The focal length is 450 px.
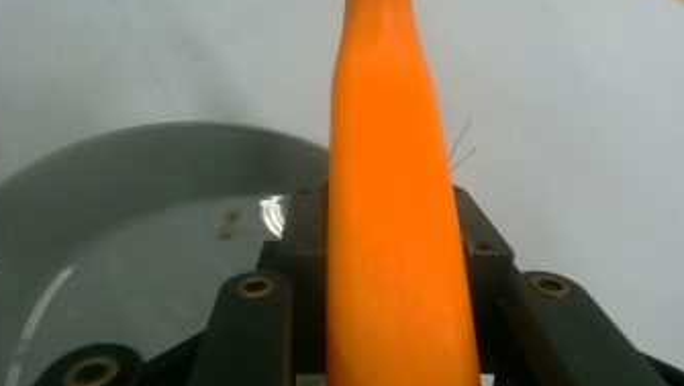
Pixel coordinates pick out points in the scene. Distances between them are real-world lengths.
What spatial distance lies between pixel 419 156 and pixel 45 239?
16.0 centimetres

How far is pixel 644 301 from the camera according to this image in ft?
0.578

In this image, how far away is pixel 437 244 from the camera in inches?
2.99

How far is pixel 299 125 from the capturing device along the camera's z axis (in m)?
0.225

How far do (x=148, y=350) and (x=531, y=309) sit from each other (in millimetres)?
149

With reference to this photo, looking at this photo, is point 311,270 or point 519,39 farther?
point 519,39

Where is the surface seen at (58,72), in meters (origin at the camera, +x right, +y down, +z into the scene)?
(-0.161, -0.068, 0.247)

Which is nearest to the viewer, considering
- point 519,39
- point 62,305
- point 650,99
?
point 62,305

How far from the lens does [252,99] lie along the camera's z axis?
235 millimetres

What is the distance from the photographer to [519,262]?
0.607ft

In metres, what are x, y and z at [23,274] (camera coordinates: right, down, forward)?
(-0.127, 0.033, 0.174)

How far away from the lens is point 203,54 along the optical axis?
253 mm

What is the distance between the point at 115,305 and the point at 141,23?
17.8 centimetres

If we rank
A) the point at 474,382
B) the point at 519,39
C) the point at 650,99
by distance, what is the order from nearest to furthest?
the point at 474,382 < the point at 650,99 < the point at 519,39

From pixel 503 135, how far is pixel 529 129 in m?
0.015

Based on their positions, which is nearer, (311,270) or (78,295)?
(311,270)

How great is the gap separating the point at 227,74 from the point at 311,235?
18.6cm

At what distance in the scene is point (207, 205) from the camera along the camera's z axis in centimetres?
19.9

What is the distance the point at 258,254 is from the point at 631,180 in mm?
174

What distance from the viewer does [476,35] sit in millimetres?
259

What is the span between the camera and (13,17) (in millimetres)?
272

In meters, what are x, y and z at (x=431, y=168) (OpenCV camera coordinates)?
(0.017, -0.005, 0.084)
